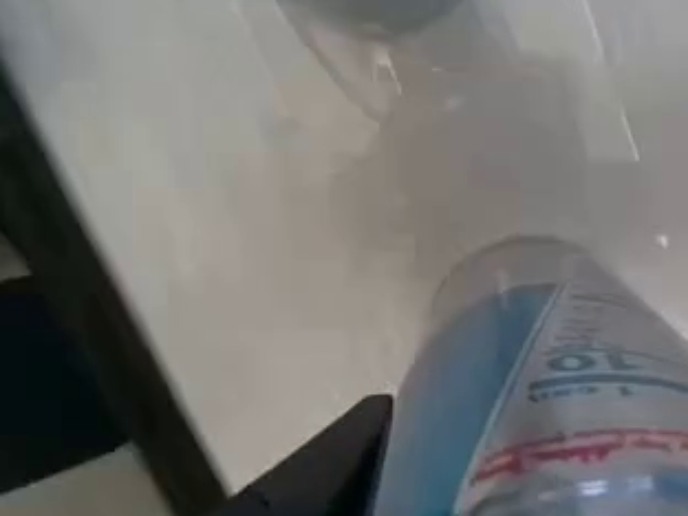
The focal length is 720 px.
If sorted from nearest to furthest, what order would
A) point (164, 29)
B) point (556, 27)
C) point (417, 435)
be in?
point (417, 435), point (556, 27), point (164, 29)

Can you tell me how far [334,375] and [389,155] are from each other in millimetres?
65

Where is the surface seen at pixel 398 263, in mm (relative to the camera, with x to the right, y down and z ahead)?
(16, 2, 199)

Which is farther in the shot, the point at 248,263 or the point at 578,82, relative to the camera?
the point at 248,263

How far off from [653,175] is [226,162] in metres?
0.11

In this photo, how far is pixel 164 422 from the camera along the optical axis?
0.22 m

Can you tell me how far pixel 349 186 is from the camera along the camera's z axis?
19.8 cm

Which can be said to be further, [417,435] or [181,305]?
[181,305]

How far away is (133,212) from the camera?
0.702 ft

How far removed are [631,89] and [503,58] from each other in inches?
1.33

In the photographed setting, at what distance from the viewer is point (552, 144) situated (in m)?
0.18

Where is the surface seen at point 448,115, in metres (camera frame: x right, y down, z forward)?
(0.028, -0.037, 0.188)

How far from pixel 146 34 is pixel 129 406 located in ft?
0.34

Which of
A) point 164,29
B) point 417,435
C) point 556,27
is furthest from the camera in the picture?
point 164,29

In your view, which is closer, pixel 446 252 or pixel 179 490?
pixel 446 252

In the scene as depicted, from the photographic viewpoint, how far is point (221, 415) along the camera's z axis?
0.22m

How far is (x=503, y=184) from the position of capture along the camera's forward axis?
0.19m

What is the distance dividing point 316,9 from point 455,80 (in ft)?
0.13

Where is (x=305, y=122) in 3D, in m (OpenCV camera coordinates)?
(-0.009, -0.036, 0.198)

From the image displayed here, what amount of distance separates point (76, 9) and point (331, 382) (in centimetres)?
11.9

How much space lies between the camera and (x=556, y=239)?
0.613ft

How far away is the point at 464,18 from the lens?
18.3 cm

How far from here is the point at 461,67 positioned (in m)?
0.18
